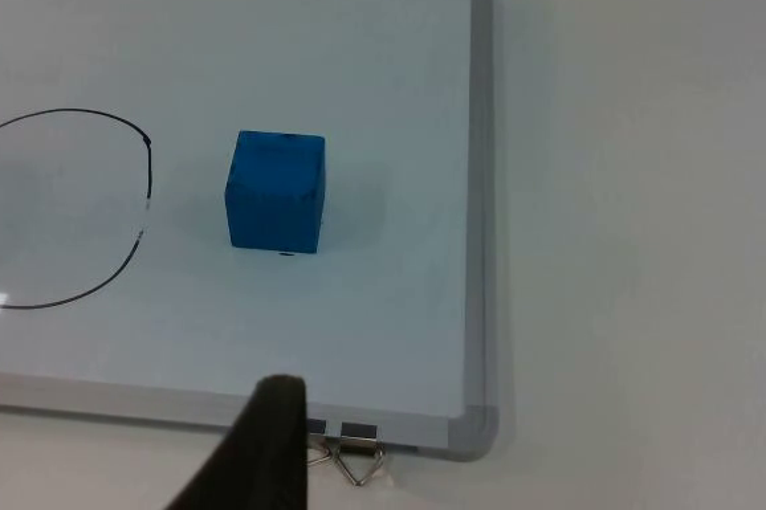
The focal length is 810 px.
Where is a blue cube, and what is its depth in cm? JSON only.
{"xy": [276, 192], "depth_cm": 42.6}
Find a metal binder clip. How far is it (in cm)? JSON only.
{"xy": [355, 457], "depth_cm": 39.4}
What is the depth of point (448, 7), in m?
0.612
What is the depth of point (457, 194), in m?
0.494
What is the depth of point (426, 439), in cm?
39.4
